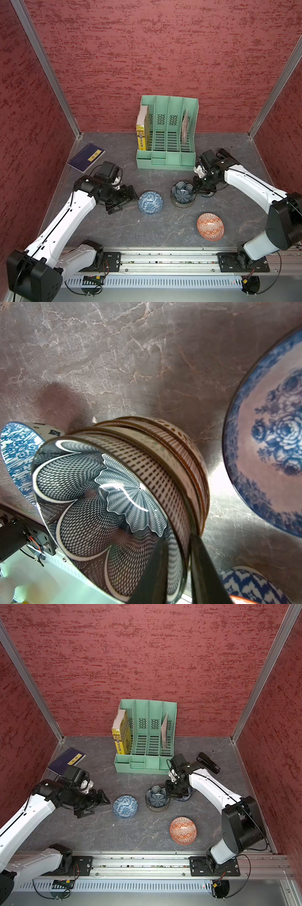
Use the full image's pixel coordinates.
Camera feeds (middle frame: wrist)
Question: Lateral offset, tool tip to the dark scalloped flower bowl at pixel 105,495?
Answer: Estimate: 6.7 cm to the left.

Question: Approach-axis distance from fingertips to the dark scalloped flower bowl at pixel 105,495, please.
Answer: The dark scalloped flower bowl at pixel 105,495: 5.8 cm.

